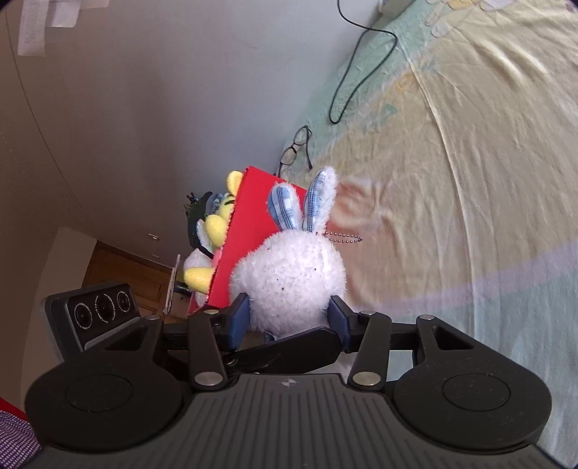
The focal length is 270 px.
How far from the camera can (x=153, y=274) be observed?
266.0cm

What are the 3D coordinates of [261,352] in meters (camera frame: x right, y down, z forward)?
(-0.013, 0.052, 0.110)

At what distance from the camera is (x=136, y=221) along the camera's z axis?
1697mm

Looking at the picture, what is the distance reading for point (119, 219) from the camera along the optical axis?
174.0 cm

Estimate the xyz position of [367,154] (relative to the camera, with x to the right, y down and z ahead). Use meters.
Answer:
(0.100, -0.104, 0.330)

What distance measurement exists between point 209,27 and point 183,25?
0.08m

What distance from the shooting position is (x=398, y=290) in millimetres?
206

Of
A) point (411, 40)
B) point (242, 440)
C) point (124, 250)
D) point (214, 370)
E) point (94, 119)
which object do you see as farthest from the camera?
point (124, 250)

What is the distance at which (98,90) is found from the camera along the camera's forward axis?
69.0cm

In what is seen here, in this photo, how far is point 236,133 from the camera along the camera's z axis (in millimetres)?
858

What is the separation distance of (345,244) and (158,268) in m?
2.86

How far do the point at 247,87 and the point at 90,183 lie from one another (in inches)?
50.82

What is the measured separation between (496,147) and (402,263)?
0.12m

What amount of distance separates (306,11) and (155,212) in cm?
143.6

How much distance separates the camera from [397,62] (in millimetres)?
318

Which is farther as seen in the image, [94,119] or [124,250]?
[124,250]

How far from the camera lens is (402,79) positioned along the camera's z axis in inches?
11.56

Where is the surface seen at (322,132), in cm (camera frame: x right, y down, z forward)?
(6.6, -21.3, 53.1)

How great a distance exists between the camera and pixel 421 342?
0.07 meters

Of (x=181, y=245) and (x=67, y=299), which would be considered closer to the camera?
(x=67, y=299)

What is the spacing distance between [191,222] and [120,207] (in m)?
0.89

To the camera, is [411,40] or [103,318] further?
[411,40]

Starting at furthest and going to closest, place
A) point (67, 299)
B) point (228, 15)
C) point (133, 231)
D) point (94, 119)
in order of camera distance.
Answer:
point (133, 231) > point (94, 119) > point (228, 15) > point (67, 299)
